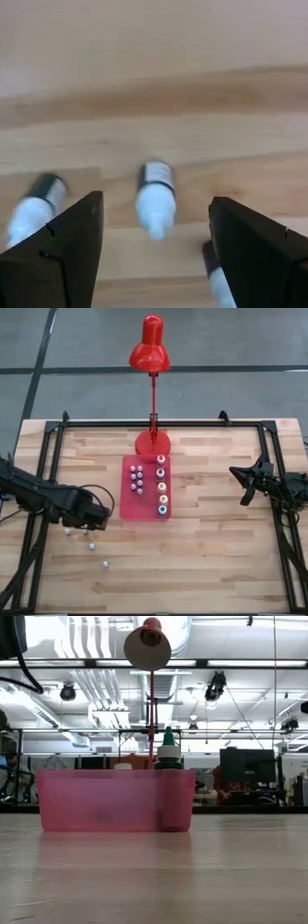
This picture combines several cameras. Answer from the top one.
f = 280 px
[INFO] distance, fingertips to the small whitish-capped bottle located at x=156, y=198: 14mm
